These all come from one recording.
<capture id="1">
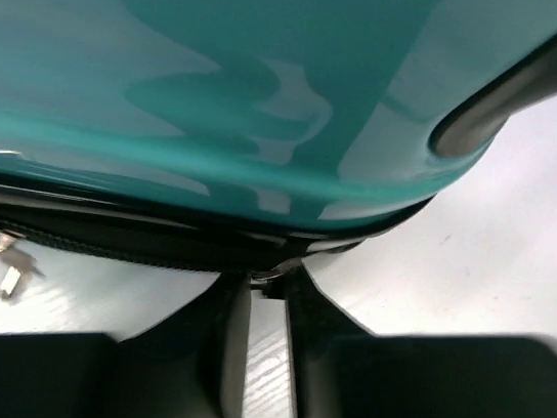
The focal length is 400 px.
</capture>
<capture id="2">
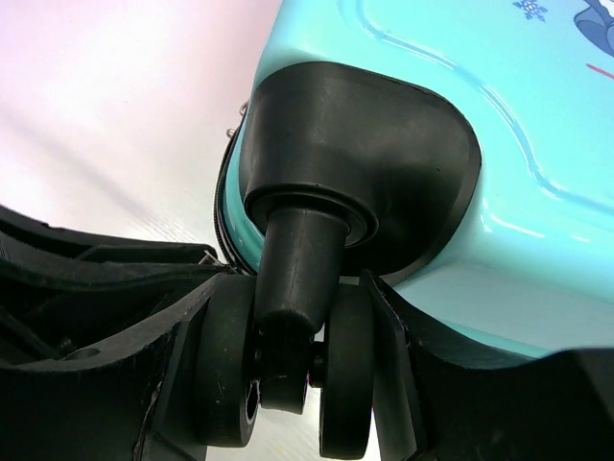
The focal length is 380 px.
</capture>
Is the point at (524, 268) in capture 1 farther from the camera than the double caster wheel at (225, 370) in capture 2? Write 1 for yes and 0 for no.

1

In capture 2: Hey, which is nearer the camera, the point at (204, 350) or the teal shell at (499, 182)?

the point at (204, 350)

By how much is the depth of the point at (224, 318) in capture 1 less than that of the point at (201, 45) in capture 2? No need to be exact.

321 millimetres

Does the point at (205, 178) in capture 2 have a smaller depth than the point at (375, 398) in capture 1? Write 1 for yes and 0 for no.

0

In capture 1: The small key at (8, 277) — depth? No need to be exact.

190 millimetres

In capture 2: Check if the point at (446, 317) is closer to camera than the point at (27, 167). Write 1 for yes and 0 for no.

1

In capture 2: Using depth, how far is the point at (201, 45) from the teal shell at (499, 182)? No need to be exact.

383 millimetres

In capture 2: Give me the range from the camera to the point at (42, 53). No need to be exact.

371 millimetres

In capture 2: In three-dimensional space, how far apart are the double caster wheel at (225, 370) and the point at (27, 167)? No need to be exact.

339 millimetres

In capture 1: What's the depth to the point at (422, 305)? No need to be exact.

271 millimetres

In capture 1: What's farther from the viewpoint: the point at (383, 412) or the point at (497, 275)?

the point at (497, 275)

